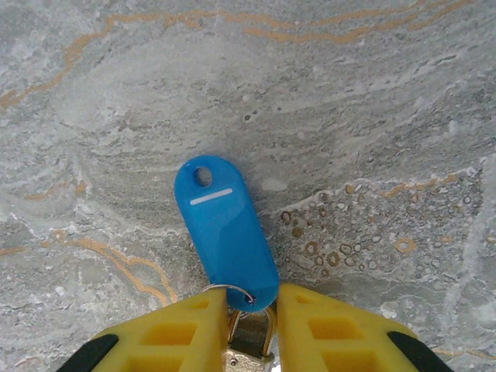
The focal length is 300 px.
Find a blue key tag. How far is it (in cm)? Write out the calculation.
Pixel: (218, 209)
Endpoints: (197, 158), (257, 310)
Apparent size = sqrt((257 - 197)^2 + (310 - 158)^2) = 163 px
Actual size: about 4.8 cm
Distance = focal length * actual size / apparent size = 300 * 4.8 / 163 = 8.8 cm
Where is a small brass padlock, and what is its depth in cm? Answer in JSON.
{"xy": [246, 359], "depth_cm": 9.7}
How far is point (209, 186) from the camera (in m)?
0.087
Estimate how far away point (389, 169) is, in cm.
8.4
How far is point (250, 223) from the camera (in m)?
0.086
